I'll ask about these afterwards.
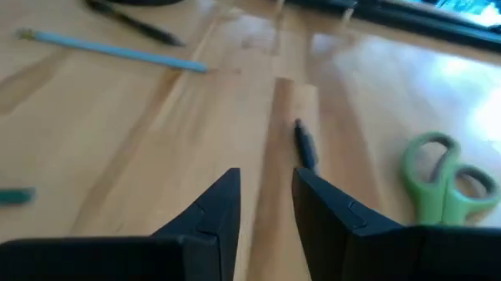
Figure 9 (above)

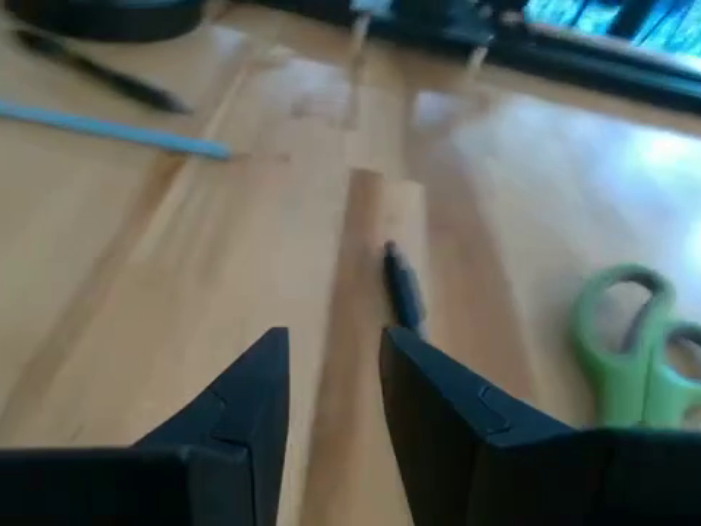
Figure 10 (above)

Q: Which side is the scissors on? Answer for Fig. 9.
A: right
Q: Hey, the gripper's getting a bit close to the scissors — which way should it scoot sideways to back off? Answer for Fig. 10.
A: left
